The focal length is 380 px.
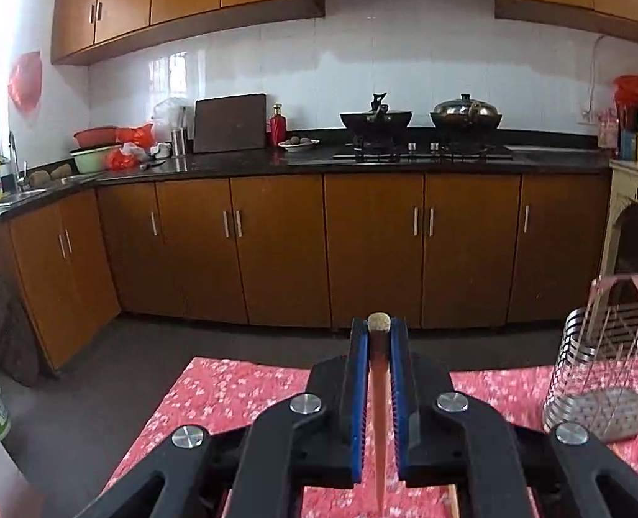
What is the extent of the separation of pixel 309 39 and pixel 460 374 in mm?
1849

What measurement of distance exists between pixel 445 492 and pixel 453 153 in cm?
138.1

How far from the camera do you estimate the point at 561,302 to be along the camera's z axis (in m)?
1.451

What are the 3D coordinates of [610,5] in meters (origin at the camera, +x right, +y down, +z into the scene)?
(1.279, -1.155, 1.072)

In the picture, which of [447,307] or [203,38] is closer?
[447,307]

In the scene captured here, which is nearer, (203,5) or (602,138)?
(203,5)

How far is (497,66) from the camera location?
1.629m

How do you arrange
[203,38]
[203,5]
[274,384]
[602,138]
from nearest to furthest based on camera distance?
[274,384] → [203,5] → [602,138] → [203,38]

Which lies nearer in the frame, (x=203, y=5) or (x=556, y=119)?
(x=203, y=5)

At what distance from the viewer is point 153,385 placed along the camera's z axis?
4.530 feet

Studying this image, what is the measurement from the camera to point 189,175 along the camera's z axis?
1.528 m

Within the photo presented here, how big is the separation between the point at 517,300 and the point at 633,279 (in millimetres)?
1301

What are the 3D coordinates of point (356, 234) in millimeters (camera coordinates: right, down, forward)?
(144, -95, 1488)

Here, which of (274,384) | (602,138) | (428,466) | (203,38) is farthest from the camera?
(203,38)

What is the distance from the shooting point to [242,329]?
179.3 centimetres

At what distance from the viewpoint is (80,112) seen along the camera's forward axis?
2060mm

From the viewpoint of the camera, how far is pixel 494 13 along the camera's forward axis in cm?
151.7

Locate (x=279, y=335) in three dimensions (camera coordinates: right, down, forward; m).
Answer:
(-0.184, 0.348, 1.737)

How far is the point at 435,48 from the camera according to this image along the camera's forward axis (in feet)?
5.449

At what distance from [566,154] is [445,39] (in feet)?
2.763

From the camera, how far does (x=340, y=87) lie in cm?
182.3

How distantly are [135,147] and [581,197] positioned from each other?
225.9 centimetres

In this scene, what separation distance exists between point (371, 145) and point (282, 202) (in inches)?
18.66
